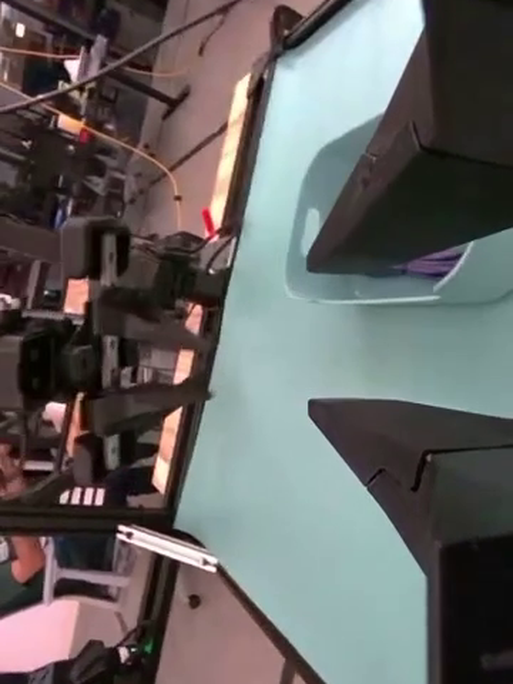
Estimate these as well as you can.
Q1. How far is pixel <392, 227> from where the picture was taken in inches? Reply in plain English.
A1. It's about 3.3 inches away.

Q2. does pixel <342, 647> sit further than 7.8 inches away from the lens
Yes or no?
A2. Yes.

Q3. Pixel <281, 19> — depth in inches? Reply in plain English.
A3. It's 26.1 inches away.

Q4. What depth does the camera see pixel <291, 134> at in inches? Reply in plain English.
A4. Maybe 23.8 inches.

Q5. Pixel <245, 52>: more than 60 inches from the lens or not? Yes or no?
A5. Yes.

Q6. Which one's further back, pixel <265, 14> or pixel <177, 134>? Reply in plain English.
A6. Pixel <177, 134>, by depth.

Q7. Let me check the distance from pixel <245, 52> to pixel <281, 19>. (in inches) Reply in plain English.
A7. They're about 96.7 inches apart.

